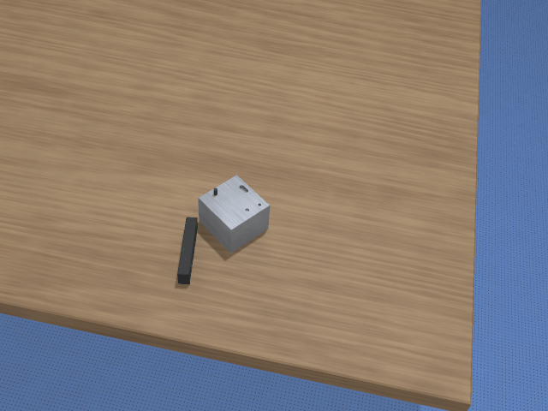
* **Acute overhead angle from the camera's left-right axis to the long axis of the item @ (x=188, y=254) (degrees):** 88°
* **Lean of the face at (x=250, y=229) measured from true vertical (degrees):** 0°
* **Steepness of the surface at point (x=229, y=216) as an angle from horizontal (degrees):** 0°
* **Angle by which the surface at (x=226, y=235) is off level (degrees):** 90°
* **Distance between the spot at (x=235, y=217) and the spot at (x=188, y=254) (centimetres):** 7.2cm
